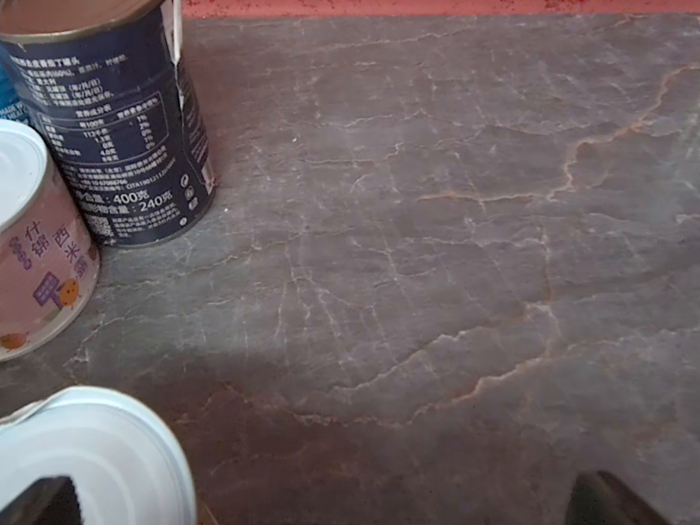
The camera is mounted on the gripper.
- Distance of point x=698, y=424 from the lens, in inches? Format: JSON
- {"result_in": 8.2}
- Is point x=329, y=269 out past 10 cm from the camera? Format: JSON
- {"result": true}
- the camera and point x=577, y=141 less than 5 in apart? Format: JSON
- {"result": false}
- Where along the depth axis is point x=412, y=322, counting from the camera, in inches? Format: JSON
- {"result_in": 9.1}
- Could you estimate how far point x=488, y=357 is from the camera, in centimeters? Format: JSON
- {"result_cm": 22.2}
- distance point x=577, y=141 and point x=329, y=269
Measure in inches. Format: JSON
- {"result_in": 6.5}
